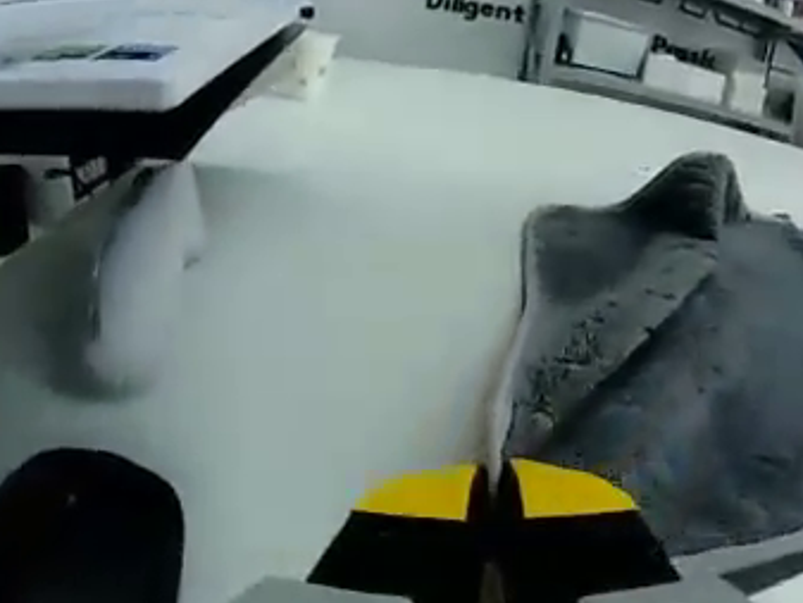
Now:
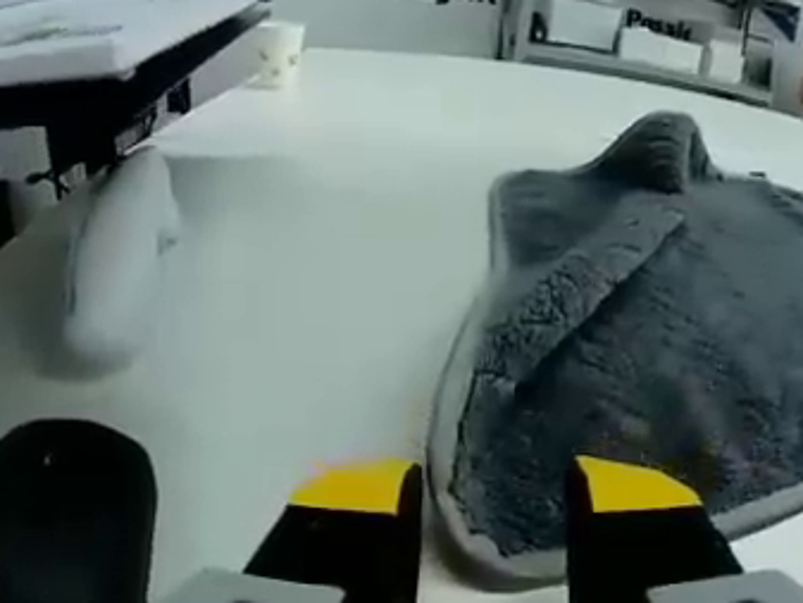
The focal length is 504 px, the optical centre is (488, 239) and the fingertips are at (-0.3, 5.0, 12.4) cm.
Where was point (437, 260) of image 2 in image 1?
[465, 292]
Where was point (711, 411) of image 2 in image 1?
[736, 456]
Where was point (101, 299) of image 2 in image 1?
[125, 320]
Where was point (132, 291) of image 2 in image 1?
[157, 313]
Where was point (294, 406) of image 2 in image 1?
[324, 437]
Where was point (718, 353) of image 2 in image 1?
[745, 400]
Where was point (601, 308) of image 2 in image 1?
[636, 352]
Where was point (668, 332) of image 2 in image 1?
[699, 377]
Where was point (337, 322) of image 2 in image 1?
[368, 352]
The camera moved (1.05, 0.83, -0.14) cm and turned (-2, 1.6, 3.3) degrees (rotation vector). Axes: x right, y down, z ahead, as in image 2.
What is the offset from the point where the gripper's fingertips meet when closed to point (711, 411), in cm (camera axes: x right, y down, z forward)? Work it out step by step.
Match in image 1: (736, 456)
Lens distortion: too large to triangulate
Estimated depth ≈ 16.9 cm
Right of the camera ≈ 8.4 cm
Down from the camera ≈ 6.5 cm
From the fingertips = (right, down, depth) - fingertips = (8.4, 6.5, 16.9) - (-0.3, 5.0, 12.4) = (8.7, 1.5, 4.5) cm
Between the fingers? no
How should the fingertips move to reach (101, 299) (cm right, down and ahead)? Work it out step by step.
Match in image 1: (125, 320)
Lens distortion: too large to triangulate
Estimated depth ≈ 14.4 cm
Right of the camera ≈ -14.3 cm
Down from the camera ≈ 2.2 cm
From the fingertips = (right, down, depth) - fingertips = (-14.3, 2.2, 14.4) - (-0.3, 5.0, 12.4) = (-14.0, -2.8, 2.0) cm
Between the fingers? no
